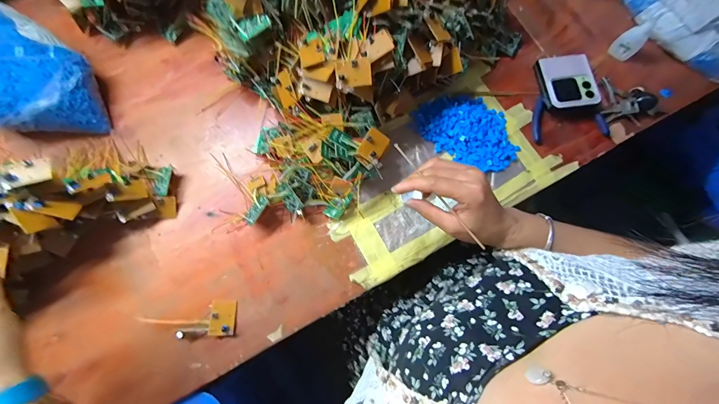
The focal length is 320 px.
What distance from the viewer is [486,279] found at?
31.4 centimetres

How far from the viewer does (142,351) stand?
16.37 inches

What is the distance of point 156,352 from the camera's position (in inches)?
16.39

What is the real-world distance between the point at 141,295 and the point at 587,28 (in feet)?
2.758

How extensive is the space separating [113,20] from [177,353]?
0.532 m

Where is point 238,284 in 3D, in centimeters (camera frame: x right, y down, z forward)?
(-16.6, 11.4, 43.8)

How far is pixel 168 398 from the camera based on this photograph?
0.404 metres

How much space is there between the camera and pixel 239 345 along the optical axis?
42.0 centimetres

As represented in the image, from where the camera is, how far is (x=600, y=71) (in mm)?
553

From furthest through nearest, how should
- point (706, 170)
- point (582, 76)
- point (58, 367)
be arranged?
point (706, 170), point (582, 76), point (58, 367)

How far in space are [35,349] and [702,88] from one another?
1.091 meters

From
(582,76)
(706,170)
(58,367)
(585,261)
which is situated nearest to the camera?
(585,261)

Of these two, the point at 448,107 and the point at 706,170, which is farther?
the point at 706,170

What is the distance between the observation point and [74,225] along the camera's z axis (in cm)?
44.4

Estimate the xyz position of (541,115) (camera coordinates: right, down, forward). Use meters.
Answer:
(0.292, -0.138, 0.510)

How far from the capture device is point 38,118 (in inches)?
18.05

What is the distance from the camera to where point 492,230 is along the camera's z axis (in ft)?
1.120

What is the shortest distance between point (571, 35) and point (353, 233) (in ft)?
1.697

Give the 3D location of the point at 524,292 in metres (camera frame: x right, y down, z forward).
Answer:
(0.146, 0.080, 0.281)

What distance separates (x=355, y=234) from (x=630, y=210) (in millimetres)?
920

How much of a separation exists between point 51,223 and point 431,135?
1.704 feet

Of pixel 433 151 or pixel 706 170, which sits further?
pixel 706 170

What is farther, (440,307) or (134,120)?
(134,120)
